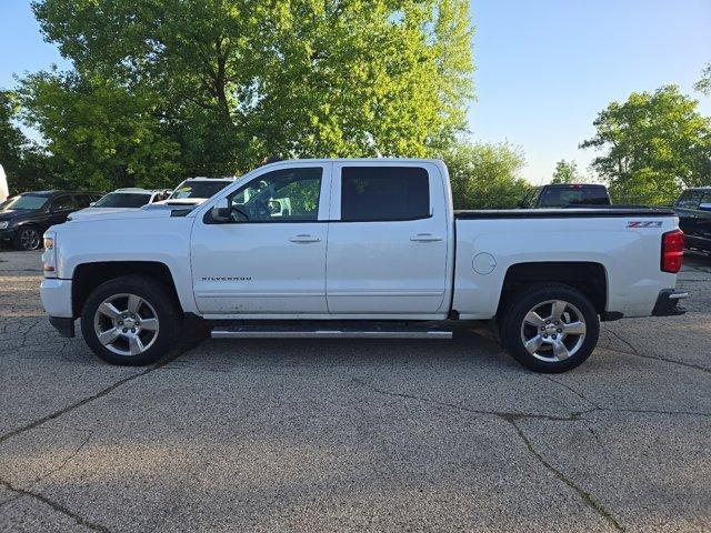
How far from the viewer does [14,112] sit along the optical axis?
98.2 feet

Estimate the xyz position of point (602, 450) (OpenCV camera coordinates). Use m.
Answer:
(1.57, 1.17, 3.44)

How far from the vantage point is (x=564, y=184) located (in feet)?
43.0

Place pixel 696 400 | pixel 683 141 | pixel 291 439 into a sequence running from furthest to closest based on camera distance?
1. pixel 683 141
2. pixel 696 400
3. pixel 291 439

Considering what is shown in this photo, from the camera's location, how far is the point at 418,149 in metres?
23.1

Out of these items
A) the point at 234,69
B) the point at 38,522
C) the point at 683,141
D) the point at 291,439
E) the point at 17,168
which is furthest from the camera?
the point at 683,141

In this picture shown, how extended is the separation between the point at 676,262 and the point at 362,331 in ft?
9.26

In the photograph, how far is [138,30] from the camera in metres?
22.1

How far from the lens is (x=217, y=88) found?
1003 inches

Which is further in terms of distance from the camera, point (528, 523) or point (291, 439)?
point (291, 439)

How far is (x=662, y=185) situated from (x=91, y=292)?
42.7 meters

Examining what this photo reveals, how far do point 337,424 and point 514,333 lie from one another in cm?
196

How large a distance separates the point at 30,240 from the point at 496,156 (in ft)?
77.9

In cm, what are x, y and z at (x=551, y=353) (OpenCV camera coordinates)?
(179, 80, 494)

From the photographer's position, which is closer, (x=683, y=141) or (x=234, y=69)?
(x=234, y=69)

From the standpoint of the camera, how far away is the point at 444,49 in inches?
1469

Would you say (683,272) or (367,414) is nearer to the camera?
(367,414)

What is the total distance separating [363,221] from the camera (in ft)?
16.2

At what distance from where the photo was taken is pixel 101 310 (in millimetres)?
4988

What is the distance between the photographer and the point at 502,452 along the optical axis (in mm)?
3398

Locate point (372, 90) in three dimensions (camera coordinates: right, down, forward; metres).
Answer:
(0.68, -6.97, 21.39)

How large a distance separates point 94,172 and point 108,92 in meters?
3.40

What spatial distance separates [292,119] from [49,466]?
64.1 ft
